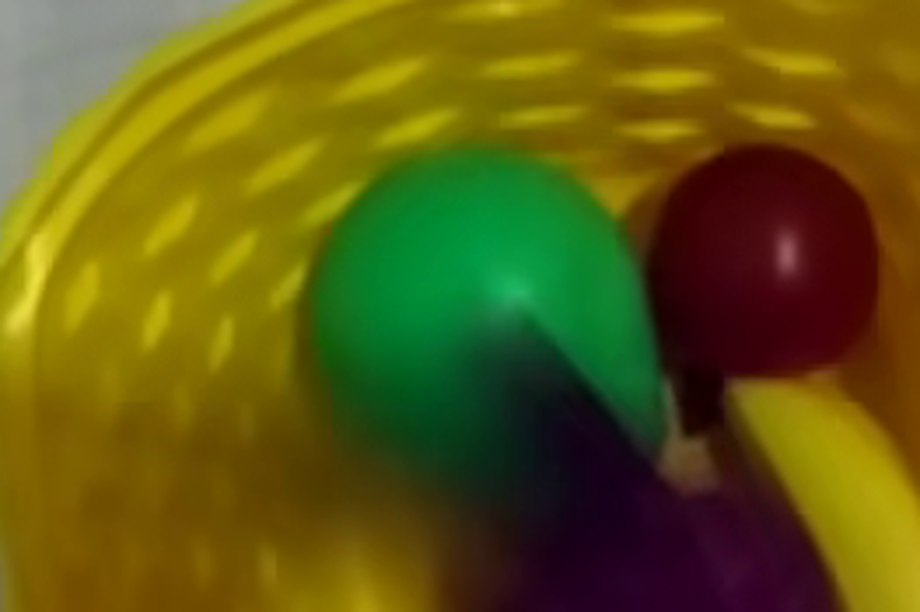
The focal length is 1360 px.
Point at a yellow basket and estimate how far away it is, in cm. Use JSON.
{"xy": [260, 64], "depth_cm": 21.5}
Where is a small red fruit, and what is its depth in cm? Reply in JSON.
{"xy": [764, 257], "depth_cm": 25.7}
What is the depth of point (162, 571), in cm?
23.6
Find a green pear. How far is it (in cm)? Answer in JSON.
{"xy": [446, 326], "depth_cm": 24.1}
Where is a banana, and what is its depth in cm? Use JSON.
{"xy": [893, 606], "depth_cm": 25.8}
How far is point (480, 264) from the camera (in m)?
0.242
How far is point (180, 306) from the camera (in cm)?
23.8
